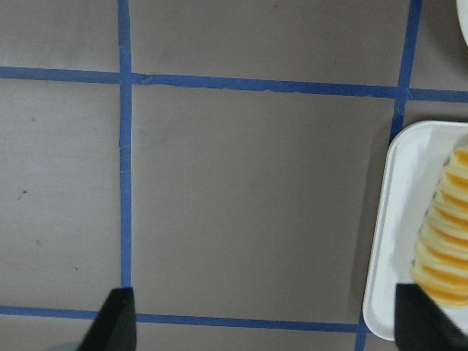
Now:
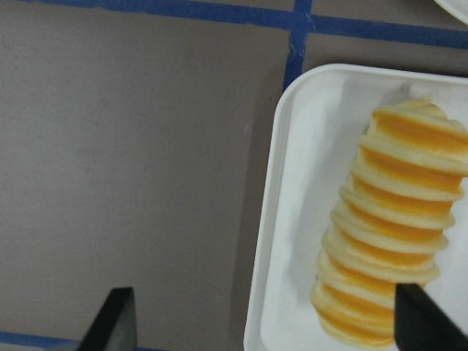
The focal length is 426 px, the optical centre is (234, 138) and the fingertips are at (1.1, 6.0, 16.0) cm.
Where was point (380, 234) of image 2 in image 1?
[463, 230]
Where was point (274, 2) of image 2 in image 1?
[384, 81]
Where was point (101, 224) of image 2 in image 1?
[260, 236]
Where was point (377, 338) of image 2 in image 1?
[461, 300]
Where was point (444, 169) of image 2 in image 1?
out of view
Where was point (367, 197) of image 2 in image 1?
[454, 207]
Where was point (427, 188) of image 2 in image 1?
out of view
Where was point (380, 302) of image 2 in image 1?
[465, 275]
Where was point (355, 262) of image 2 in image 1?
[447, 249]
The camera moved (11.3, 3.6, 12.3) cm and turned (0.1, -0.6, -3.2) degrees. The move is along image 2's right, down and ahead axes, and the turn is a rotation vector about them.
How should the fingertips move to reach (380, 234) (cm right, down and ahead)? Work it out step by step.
In image 1: (463, 230)
Lens distortion: small
Corrected for the turn = (463, 230) rotated by (-0.1, 0.6, 3.2) degrees = (463, 244)
Parallax in x = 463 − 380 = 83 px
Pixels from centre = 463 − 234 = 229 px
Depth = (focal length × move right − pixels from centre × move ahead) ÷ parallax = (426 × 11.3 − 229 × 12.3) ÷ 83 = (4813.8 − 2816.7) ÷ 83 = 1997.1 ÷ 83 = 24.1 cm
Right of the camera = (x − centre x) × depth ÷ focal length = (380 − 234) × 24.1 ÷ 426 = 8.3 cm
Down from the camera = (y − centre y) × depth ÷ focal length = (234 − 138) × 24.1 ÷ 426 = 5.4 cm
From the fingertips = (right, down, depth) − fingertips = (8.3, 5.4, 24.1) − (1.1, 6.0, 16.0) = (7.2, -0.6, 8.1) cm
Would the fingertips close on that exact spot? no
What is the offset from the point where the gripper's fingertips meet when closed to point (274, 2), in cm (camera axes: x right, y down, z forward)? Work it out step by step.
In image 1: (384, 81)
Lens distortion: small
Corrected for the turn = (384, 81) rotated by (-0.1, 0.6, 3.2) degrees = (392, 90)
Parallax in x = 392 − 274 = 118 px
Pixels from centre = 392 − 234 = 158 px
Depth = (focal length × move right − pixels from centre × move ahead) ÷ parallax = (426 × 11.3 − 158 × 12.3) ÷ 118 = (4813.8 − 1943.4) ÷ 118 = 2870.4 ÷ 118 = 24.3 cm
Right of the camera = (x − centre x) × depth ÷ focal length = (274 − 234) × 24.3 ÷ 426 = 2.3 cm
Down from the camera = (y − centre y) × depth ÷ focal length = (2 − 138) × 24.3 ÷ 426 = -7.8 cm
From the fingertips = (right, down, depth) − fingertips = (2.3, -7.8, 24.3) − (1.1, 6.0, 16.0) = (1.2, -13.8, 8.3) cm
Would the fingertips close on that exact spot? no
